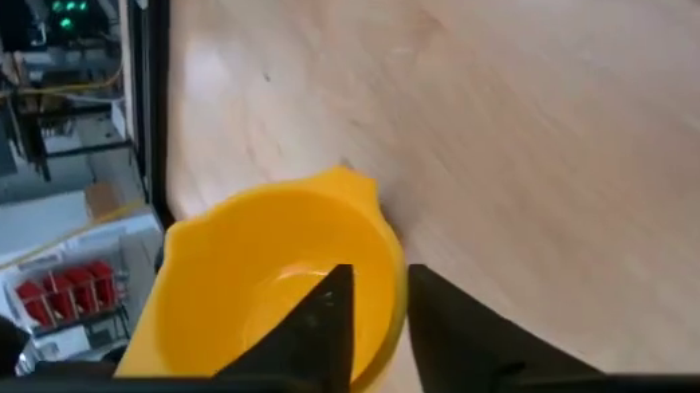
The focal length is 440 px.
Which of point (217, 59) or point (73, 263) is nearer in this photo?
point (217, 59)

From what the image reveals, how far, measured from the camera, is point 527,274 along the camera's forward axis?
0.163 metres

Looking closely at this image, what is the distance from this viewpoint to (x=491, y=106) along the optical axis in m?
0.159

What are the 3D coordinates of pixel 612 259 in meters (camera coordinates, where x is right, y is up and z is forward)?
(0.083, -0.020, 0.136)

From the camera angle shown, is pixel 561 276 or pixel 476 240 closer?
pixel 561 276

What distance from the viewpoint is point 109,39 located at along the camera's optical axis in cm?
433.9

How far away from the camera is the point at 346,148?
23.7 centimetres

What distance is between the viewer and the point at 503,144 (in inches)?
6.22

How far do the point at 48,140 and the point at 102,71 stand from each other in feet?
2.787

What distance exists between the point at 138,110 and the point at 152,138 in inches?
1.70

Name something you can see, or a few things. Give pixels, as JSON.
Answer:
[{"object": "yellow cup", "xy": [272, 301]}]

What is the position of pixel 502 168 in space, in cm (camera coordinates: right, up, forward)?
(5.6, 1.0, 16.1)

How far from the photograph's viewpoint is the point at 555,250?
0.496 feet

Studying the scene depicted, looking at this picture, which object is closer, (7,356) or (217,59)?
(7,356)

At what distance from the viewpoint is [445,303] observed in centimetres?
8.0

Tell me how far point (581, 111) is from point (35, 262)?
19.553ft

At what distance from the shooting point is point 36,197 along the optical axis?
488.5 centimetres

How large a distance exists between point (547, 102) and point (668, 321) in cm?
7.5
